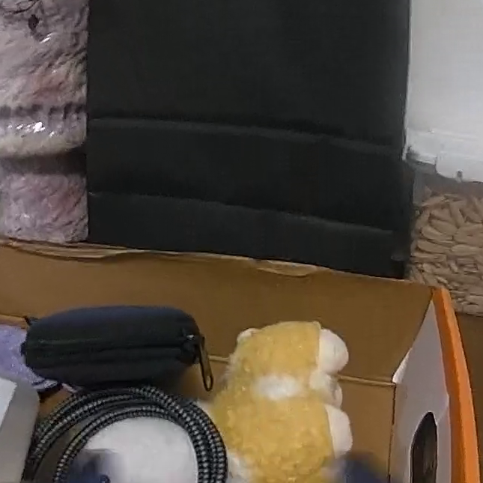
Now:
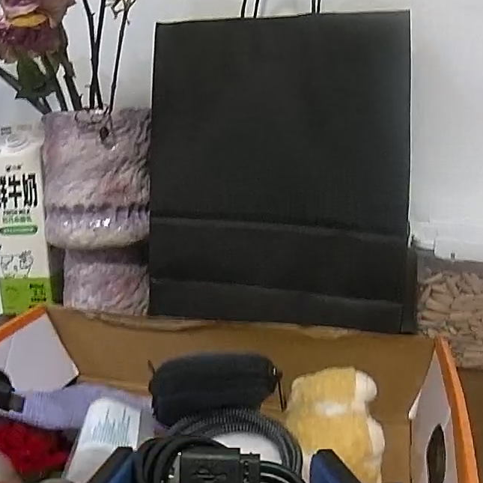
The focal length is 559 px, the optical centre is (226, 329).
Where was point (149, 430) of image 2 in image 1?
[28, 411]
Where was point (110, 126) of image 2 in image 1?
[41, 13]
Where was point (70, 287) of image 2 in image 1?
[3, 202]
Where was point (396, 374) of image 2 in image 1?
[380, 326]
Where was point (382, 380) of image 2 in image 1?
[358, 337]
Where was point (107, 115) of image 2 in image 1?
[37, 1]
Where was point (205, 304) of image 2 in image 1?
[152, 223]
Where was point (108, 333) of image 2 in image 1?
[23, 262]
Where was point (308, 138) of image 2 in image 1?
[279, 22]
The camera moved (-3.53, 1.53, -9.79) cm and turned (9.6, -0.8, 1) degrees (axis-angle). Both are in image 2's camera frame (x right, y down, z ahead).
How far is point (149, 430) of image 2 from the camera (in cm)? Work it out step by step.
Same point in image 1: (28, 411)
Lens distortion: too large to triangulate
Depth by eye ≈ 31.3 cm
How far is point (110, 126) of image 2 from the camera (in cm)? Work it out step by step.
Same point in image 1: (41, 13)
Lens distortion: too large to triangulate
Depth by eye ≈ 52.9 cm
